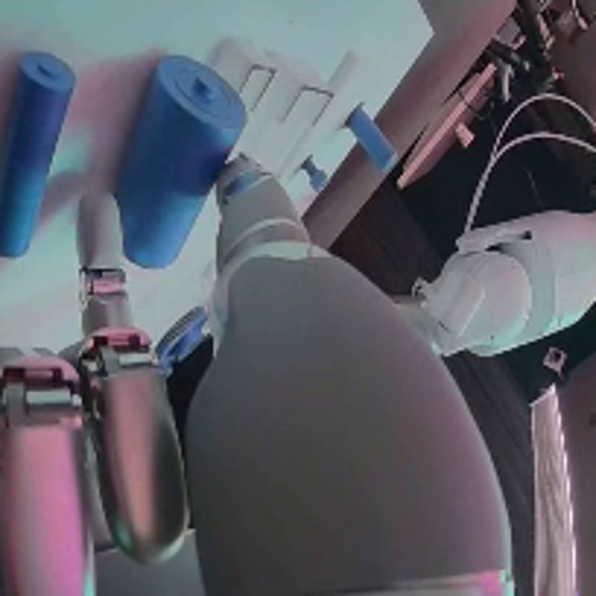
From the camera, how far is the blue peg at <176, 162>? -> About 4.7 inches.
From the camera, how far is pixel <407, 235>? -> About 99.1 inches.
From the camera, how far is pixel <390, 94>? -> About 13.8 inches.
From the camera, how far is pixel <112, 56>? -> About 3.8 inches.
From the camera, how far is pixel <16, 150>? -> About 3.0 inches.
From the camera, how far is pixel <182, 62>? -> About 4.6 inches.
